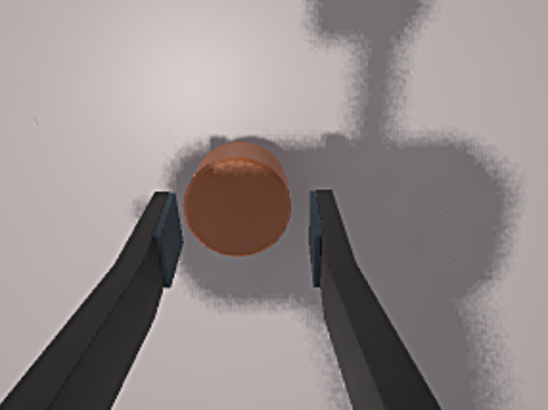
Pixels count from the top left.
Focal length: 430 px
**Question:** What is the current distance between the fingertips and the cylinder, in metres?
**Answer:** 0.025 m

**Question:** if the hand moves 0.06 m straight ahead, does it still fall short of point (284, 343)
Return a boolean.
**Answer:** false

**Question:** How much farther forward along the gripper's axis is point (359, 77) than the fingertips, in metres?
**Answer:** 0.056 m

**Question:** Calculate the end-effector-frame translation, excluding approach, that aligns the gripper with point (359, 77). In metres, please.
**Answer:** 0.039 m to the right, 0.020 m up

